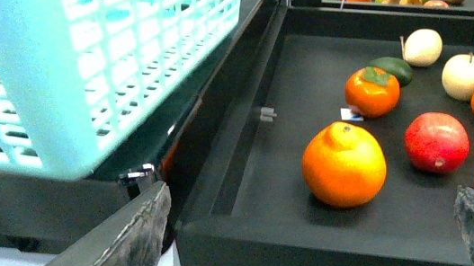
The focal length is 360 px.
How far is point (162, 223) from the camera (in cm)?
9.5
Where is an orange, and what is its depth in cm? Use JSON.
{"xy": [344, 163], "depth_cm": 39.1}
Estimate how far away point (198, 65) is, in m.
0.341
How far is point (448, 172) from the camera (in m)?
0.475
